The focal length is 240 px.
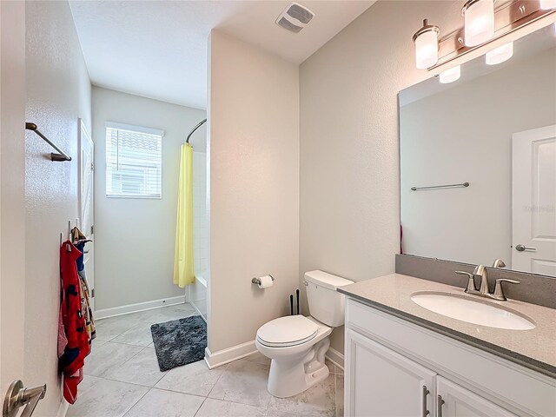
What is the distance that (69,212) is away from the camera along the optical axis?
168cm

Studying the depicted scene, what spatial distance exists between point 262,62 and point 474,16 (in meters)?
1.54

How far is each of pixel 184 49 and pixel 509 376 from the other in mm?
2759

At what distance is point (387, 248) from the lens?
62.2 inches

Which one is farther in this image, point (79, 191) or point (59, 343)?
point (79, 191)

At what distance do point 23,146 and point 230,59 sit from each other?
5.96 feet

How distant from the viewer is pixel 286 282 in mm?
2301

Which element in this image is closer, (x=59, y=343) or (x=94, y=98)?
(x=59, y=343)

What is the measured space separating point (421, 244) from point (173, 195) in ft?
9.38

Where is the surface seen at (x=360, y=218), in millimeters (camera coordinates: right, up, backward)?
(587, -71, -1749)

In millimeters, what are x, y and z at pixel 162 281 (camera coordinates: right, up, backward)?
(-1466, -924, -3117)

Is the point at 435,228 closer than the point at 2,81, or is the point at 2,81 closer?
the point at 2,81

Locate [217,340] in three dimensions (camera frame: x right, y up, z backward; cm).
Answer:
(-48, -105, -194)

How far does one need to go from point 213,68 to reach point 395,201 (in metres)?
1.68

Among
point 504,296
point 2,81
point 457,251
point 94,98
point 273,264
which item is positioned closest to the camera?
point 2,81

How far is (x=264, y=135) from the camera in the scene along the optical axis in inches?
85.4

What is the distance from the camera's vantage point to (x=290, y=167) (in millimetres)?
2326

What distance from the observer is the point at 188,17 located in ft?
5.81

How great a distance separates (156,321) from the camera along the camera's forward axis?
2.68 meters

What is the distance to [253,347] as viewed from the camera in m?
2.10

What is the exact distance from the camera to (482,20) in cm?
109

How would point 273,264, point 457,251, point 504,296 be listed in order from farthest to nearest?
point 273,264, point 457,251, point 504,296

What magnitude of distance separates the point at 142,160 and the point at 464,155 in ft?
10.4
